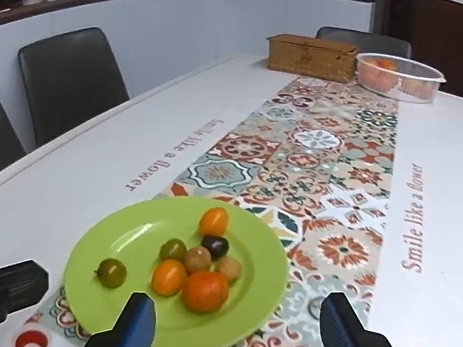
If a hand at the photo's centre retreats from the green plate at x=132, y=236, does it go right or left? right
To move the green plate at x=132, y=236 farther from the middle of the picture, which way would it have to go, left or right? left
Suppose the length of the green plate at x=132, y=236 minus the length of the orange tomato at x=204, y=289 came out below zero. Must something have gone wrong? yes
